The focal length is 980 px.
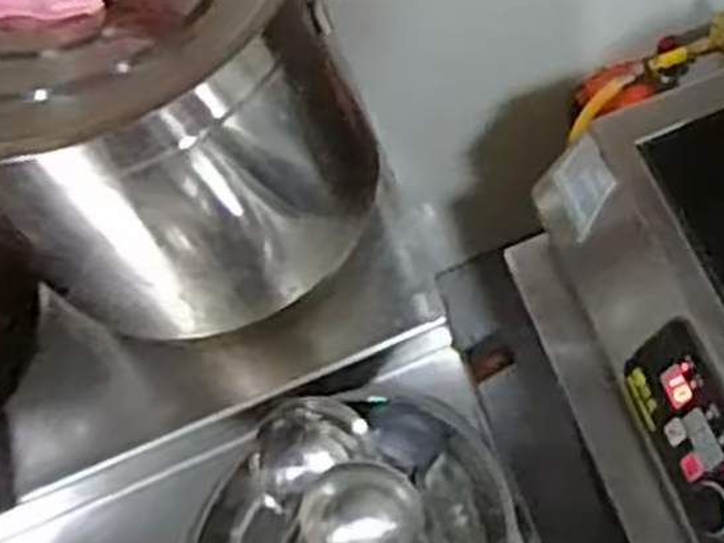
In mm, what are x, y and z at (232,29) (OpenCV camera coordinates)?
(-75, -148, 626)

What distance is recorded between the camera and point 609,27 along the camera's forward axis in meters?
1.271

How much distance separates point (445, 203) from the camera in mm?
1434

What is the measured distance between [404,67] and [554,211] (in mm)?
504

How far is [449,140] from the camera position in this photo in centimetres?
136.5

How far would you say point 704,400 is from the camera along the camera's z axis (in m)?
0.662

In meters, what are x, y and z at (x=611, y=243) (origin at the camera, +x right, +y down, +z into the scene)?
(0.193, -0.020, 0.755)

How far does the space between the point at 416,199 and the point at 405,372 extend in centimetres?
57.8

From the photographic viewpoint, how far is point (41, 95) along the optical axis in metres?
0.674

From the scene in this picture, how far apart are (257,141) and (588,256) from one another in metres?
0.262

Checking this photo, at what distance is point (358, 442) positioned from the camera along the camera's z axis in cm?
82.6

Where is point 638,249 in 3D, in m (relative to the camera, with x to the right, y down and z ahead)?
(0.212, -0.014, 0.741)

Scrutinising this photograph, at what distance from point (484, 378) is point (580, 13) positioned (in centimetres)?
54.2

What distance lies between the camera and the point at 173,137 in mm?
680

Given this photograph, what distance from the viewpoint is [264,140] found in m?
0.738

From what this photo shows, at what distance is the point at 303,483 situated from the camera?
81.6 centimetres
